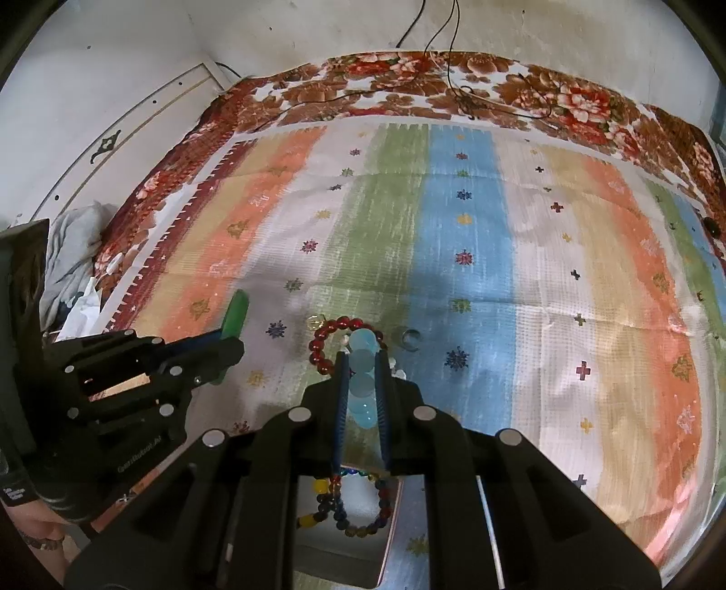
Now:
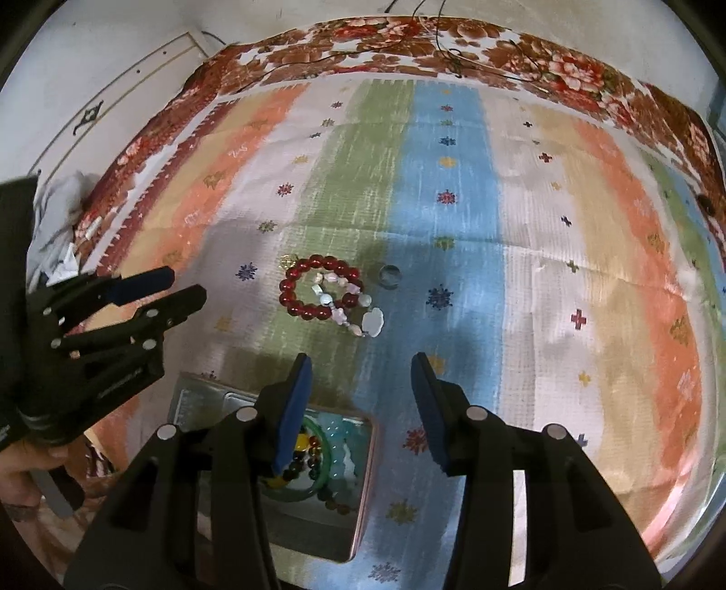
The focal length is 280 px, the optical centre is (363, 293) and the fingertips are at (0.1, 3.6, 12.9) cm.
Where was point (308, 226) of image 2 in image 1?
[333, 286]
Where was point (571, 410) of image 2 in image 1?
[572, 455]
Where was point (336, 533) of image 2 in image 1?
[362, 563]
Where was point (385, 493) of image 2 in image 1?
[404, 530]
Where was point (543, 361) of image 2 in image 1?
[548, 413]
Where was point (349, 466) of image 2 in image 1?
[375, 509]
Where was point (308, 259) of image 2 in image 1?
[335, 320]
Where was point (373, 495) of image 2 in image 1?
[395, 532]
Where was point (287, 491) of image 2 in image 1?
[316, 529]
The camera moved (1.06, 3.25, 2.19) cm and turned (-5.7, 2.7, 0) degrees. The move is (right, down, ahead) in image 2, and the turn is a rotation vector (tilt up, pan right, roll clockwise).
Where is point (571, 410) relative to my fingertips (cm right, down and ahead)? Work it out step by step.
Match in image 1: (572, 455)
Lens distortion: too large to triangulate
Depth by eye ≈ 16.7 cm
Right of the camera ≈ 17.2 cm
Down from the camera ≈ 9.7 cm
From the fingertips = (right, down, depth) − fingertips = (17.2, 9.7, 16.7) − (0.1, 3.6, 12.9) = (17.1, 6.1, 3.8) cm
Between the fingers? no
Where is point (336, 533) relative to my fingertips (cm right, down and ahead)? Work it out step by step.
Match in image 1: (362, 563)
Lens distortion: too large to triangulate
Depth by eye ≈ 15.1 cm
Right of the camera ≈ -2.0 cm
Down from the camera ≈ 18.0 cm
From the fingertips = (right, down, depth) − fingertips = (-2.0, 18.0, 15.1) − (0.1, 3.6, 12.9) = (-2.1, 14.4, 2.2) cm
Between the fingers? no
